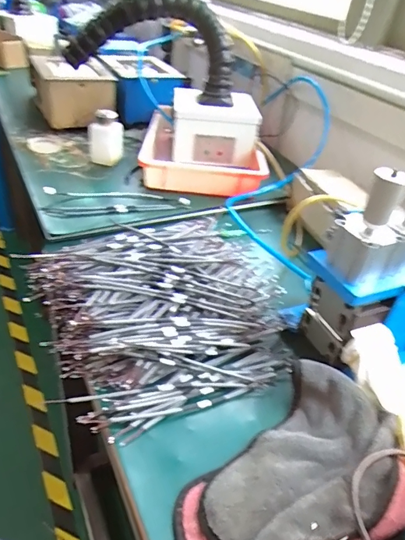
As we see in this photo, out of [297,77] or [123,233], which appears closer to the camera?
[123,233]

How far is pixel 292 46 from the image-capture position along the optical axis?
0.959 m

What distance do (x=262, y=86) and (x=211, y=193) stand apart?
391 millimetres

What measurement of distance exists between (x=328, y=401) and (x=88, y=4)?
1883mm

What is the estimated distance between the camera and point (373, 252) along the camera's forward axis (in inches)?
16.72

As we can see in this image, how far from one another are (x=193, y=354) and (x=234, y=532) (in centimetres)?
19.7

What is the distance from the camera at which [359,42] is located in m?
0.885

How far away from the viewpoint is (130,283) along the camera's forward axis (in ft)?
1.708

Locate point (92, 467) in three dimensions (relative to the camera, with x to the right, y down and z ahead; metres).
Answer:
(-0.285, 0.512, 1.082)

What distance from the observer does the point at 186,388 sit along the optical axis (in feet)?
1.567

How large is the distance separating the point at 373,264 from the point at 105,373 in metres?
0.319

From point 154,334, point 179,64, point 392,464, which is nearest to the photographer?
point 392,464

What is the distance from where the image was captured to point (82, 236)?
0.675m

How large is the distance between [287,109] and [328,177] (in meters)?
0.254

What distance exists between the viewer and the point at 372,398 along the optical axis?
488 millimetres

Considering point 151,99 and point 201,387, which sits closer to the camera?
point 201,387

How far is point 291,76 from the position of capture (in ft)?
3.077

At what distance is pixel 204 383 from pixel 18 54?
1291 mm

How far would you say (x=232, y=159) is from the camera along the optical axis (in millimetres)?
900

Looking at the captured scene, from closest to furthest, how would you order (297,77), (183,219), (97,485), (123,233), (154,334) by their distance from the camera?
(154,334) < (123,233) < (183,219) < (297,77) < (97,485)

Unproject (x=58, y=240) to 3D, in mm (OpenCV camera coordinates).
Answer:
(-230, -48, 665)

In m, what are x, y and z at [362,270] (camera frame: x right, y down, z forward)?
(0.167, 0.000, 0.439)

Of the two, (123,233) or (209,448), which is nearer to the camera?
(209,448)
